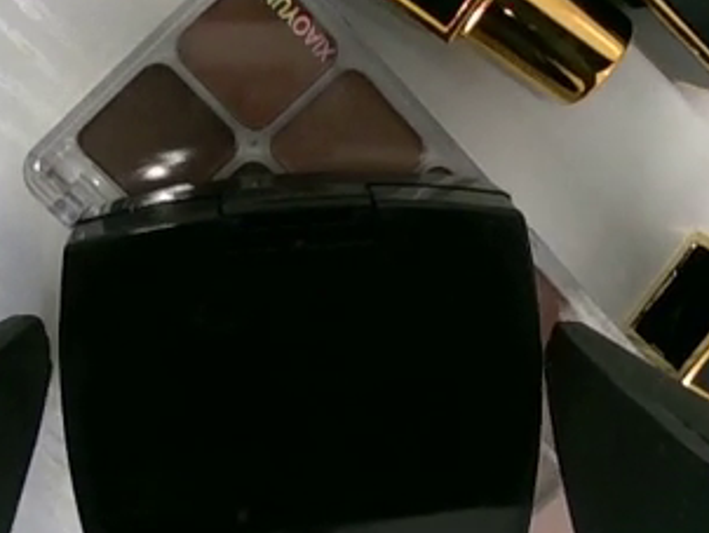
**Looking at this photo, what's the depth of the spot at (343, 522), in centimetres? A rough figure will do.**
13 centimetres.

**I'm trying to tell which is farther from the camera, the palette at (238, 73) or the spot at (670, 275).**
The spot at (670, 275).

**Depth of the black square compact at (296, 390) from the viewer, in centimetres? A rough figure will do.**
12 centimetres.

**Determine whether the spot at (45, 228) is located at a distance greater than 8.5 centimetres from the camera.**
Yes.

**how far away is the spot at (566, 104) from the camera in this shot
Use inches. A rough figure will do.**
6 inches.

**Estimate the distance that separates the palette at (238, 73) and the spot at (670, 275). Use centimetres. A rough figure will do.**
8 centimetres.

